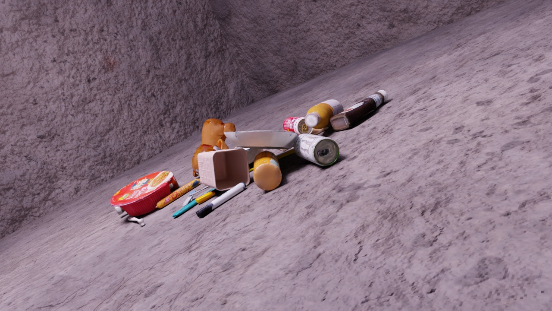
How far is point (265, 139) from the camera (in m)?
0.933
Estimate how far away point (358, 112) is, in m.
1.045
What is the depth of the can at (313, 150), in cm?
84.5
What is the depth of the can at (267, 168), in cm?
86.6
